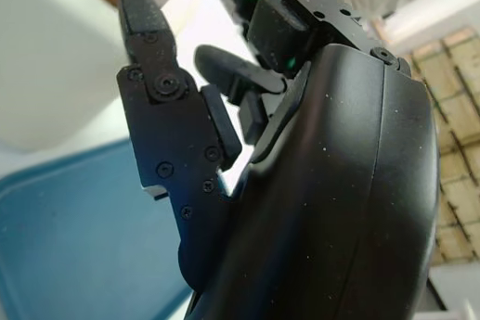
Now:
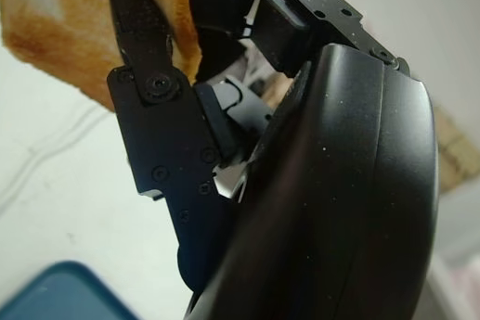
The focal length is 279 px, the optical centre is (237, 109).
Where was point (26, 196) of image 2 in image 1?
hidden
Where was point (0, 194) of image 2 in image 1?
hidden
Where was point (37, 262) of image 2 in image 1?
hidden
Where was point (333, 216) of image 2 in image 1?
on the gripper
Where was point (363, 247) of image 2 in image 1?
on the gripper
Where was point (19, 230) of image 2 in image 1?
hidden
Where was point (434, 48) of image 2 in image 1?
out of view
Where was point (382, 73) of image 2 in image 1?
on the gripper
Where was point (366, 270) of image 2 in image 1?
on the gripper
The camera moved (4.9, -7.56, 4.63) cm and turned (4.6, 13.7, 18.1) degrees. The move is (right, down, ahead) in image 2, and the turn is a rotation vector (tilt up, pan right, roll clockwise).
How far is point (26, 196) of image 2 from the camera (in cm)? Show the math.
Same point in image 1: hidden, so can't triangulate
Estimated depth ≈ 29.8 cm
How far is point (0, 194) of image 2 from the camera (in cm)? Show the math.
Same point in image 1: hidden, so can't triangulate
Estimated depth ≈ 28.1 cm
